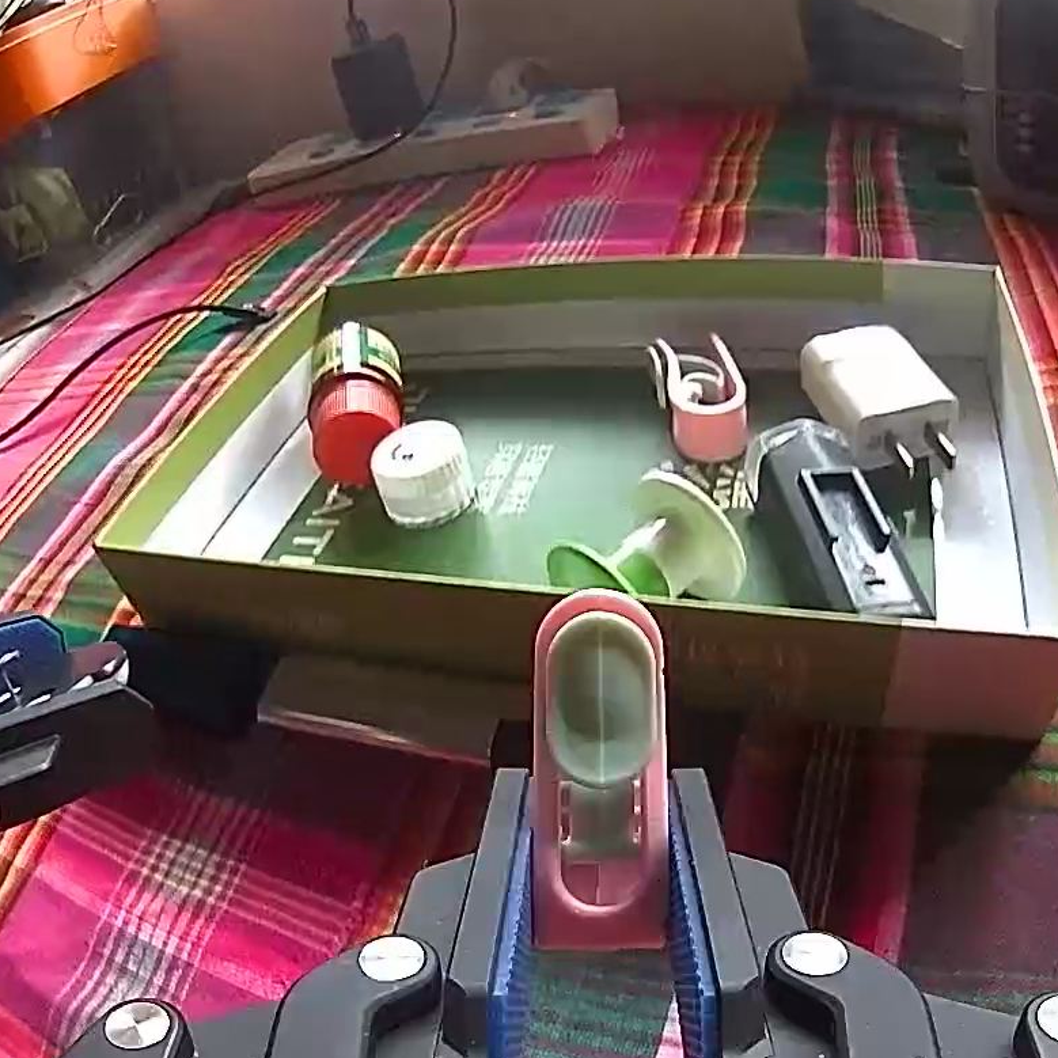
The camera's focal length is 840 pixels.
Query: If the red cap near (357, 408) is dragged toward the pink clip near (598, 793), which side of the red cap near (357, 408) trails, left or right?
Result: Left
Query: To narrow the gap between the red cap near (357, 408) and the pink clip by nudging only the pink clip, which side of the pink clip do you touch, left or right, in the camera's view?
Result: Right
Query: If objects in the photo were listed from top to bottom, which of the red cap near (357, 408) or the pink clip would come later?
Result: The pink clip
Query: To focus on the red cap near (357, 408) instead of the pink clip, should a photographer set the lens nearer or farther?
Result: Farther
